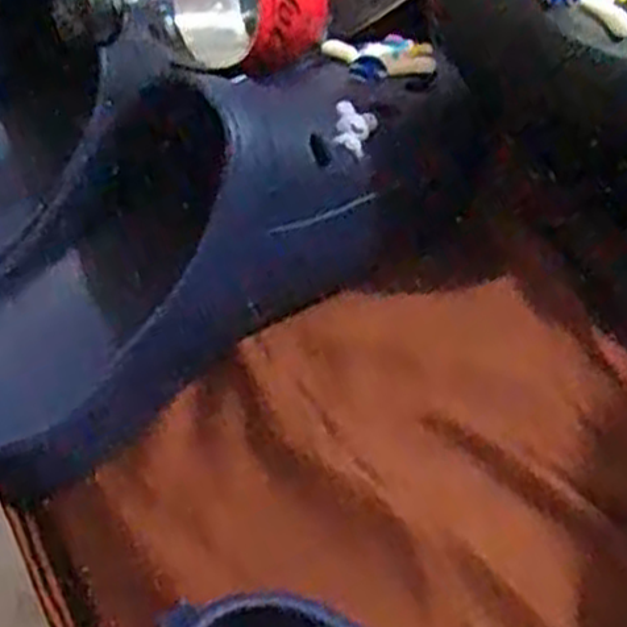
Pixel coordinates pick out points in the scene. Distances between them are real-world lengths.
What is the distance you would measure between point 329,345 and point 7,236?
15.9 cm

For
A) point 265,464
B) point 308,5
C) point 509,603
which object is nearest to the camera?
point 509,603

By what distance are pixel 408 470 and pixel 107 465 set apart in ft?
0.428

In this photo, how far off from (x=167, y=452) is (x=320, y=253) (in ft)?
0.363

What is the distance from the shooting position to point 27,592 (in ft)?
3.423

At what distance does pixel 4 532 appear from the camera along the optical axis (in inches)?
41.62

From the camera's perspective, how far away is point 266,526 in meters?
0.430

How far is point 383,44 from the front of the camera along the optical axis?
497 millimetres

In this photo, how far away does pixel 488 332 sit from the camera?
1.538 feet

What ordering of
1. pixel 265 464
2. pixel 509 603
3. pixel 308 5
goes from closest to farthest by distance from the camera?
pixel 509 603 < pixel 265 464 < pixel 308 5

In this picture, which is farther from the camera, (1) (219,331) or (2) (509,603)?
(1) (219,331)

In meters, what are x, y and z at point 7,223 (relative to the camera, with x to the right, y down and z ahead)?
(-0.144, -0.042, 0.466)

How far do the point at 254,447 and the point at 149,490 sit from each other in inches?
1.93

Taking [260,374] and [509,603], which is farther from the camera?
[260,374]

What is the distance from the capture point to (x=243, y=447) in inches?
17.46

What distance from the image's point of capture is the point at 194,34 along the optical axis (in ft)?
1.655

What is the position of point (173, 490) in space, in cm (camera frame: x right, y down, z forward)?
(-6.1, 7.6, 43.7)

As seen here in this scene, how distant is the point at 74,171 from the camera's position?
46.3 cm

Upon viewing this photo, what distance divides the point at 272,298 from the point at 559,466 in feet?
0.477

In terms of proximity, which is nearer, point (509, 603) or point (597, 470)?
point (509, 603)

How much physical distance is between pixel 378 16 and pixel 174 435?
0.837 ft

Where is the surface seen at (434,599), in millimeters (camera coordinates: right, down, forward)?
(46, 109, 395)

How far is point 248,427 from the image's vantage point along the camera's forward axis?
44.6 cm
